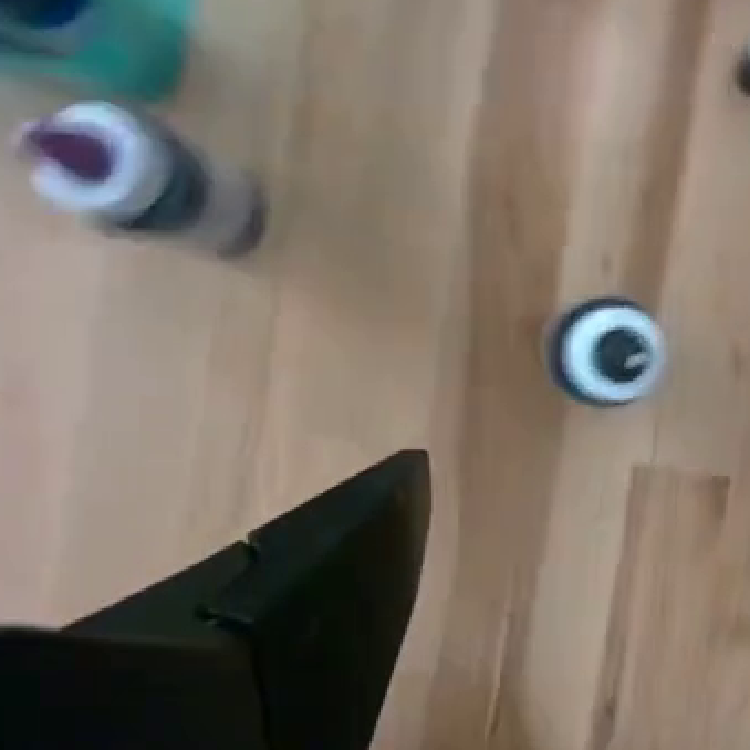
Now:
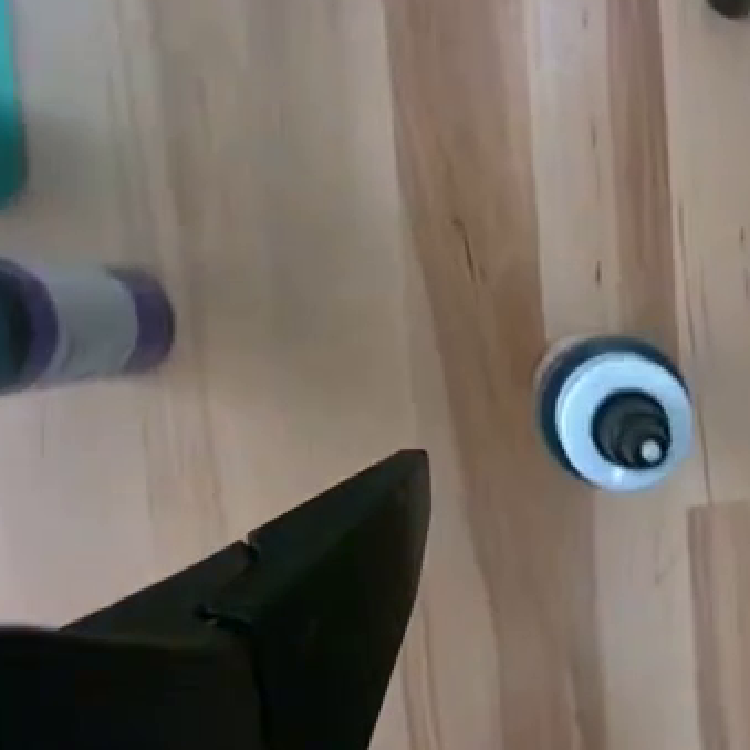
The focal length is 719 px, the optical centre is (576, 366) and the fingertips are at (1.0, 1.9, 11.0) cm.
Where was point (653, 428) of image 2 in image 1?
[640, 358]
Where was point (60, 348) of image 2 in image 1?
[205, 216]
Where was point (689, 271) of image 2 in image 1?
[675, 283]
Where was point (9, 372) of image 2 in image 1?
[175, 222]
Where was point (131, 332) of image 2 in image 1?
[243, 219]
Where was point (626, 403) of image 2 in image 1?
[622, 334]
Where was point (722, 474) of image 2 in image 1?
[666, 446]
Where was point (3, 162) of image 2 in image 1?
[168, 69]
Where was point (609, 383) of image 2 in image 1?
[615, 323]
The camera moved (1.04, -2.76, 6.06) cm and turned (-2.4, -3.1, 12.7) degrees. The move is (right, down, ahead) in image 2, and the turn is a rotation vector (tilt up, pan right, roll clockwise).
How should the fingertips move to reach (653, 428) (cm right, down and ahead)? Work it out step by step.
In image 1: (640, 358)
Lens distortion: small
Corrected for the turn = (640, 358) rotated by (2.4, 3.1, -12.7) degrees = (673, 310)
Parallax in y = 310 - 428 = -118 px
Pixels from centre = 310 - 366 = -56 px
Depth = (focal length × move down - pixels from centre × move ahead) / parallax = (719 × (-2.76) - (-56) × 6.06) / (-118) = (-1984.44 - (-339.36)) / (-118) = -1645.08 / (-118) = 13.9 cm
Right of the camera = (x - centre x) × depth / focal length = (653 - 576) × 13.9 / 719 = 1.5 cm
Down from the camera = (y - centre y) × depth / focal length = (428 - 366) × 13.9 / 719 = 1.2 cm
From the fingertips = (right, down, depth) - fingertips = (1.5, 1.2, 13.9) - (1.0, 1.9, 11.0) = (0.5, -0.7, 2.9) cm
If I closed now, would that point be between the fingertips? no
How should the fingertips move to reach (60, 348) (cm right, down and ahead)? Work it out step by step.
In image 1: (205, 216)
Lens distortion: small
Corrected for the turn = (205, 216) rotated by (2.4, 3.1, -12.7) degrees = (224, 269)
Parallax in x = 224 - 60 = 164 px
Pixels from centre = 224 - 576 = -352 px
Depth = (focal length × move right - pixels from centre × move ahead) / parallax = (719 × 1.04 - (-352) × 6.06) / 164 = (747.76 - (-2133.12)) / 164 = 2880.88 / 164 = 17.6 cm
Right of the camera ≈ -12.8 cm
Down from the camera ≈ -0.4 cm
From the fingertips = (right, down, depth) - fingertips = (-12.8, -0.4, 17.6) - (1.0, 1.9, 11.0) = (-13.8, -2.3, 6.6) cm
If I closed now, would that point be between the fingertips? no
